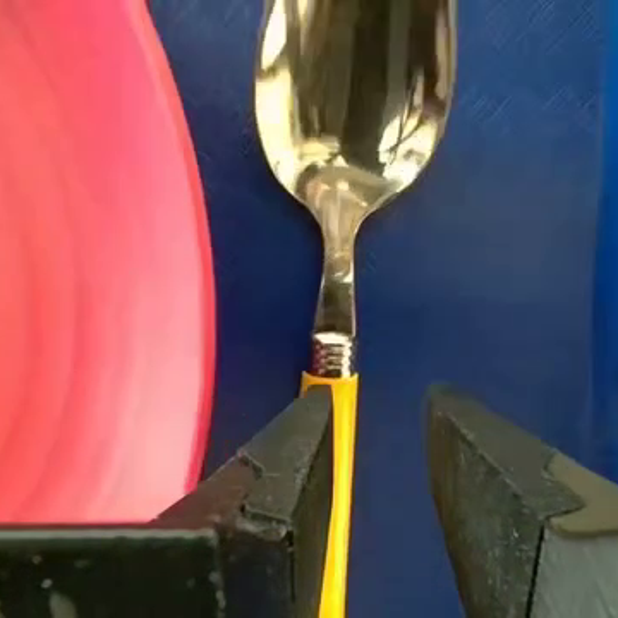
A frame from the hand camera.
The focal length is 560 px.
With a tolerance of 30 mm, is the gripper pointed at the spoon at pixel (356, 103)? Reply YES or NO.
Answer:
NO.
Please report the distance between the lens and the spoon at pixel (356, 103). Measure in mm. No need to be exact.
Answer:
119 mm.
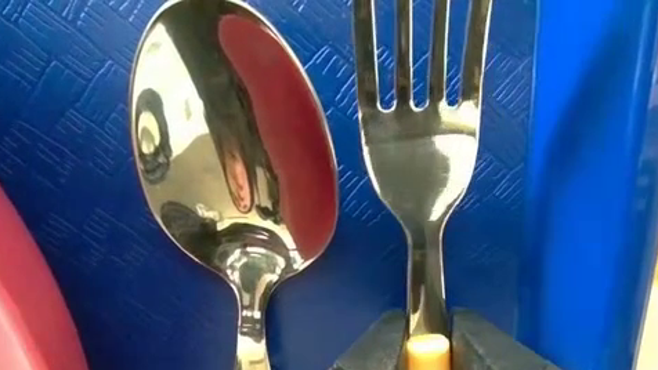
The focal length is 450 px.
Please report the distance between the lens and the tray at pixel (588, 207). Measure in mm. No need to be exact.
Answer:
94 mm.
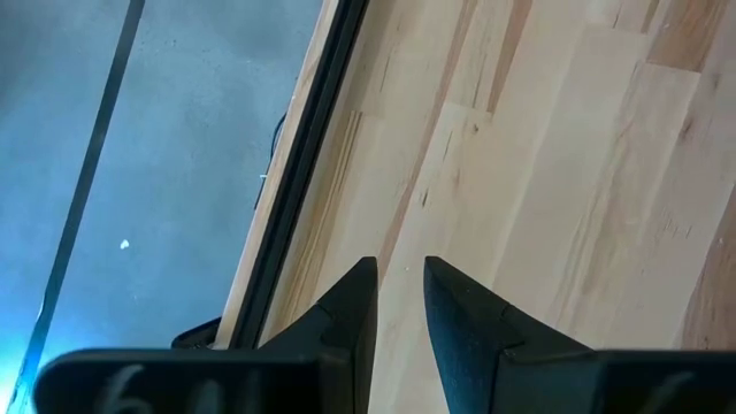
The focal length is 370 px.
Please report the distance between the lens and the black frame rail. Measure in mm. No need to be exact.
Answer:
352 mm.
